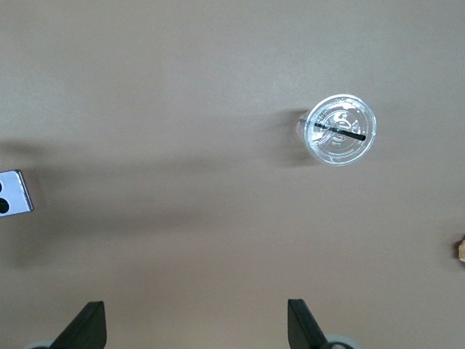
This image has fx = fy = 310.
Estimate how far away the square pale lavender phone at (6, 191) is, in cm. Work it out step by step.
True span: about 8.5 cm
Opposite edges: (0, 173), (14, 215)
Span in the image = sqrt((14 - 0)^2 + (215 - 173)^2) = 44 px
Distance from the camera = focal length * true span / span in the image = 310 * 8.5 / 44 = 59.9 cm
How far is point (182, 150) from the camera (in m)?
0.58
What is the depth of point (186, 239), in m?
0.62
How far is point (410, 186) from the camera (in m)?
0.57
